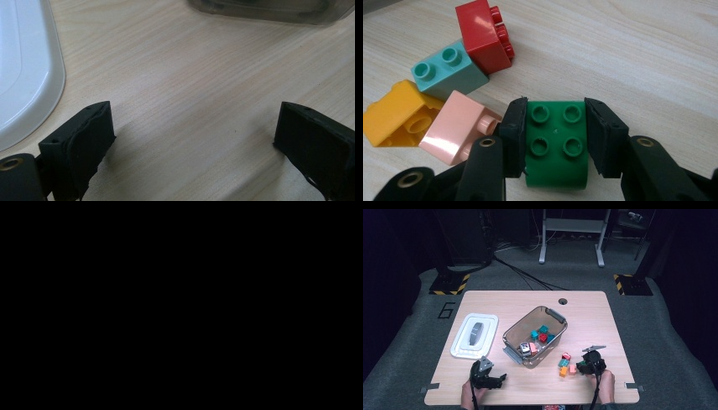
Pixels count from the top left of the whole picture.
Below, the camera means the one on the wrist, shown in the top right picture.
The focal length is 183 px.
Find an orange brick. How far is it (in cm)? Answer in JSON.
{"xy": [396, 114], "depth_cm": 9.2}
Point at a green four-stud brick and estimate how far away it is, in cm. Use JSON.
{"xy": [556, 146], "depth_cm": 8.5}
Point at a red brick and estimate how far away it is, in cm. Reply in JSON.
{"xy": [482, 35], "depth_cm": 9.9}
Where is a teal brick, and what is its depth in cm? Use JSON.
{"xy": [447, 73], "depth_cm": 9.8}
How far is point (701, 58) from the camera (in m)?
0.120
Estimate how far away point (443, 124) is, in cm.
8.8
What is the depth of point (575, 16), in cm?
13.4
